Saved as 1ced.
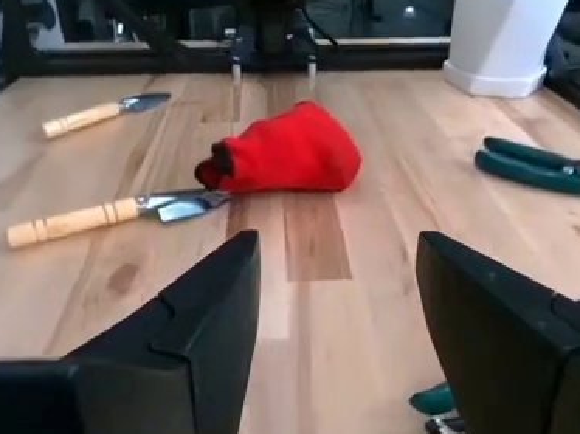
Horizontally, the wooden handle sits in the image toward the left.
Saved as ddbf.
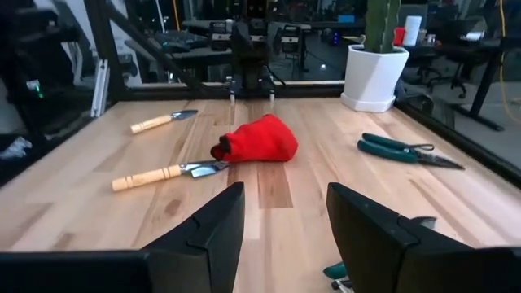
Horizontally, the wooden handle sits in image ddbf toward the left.
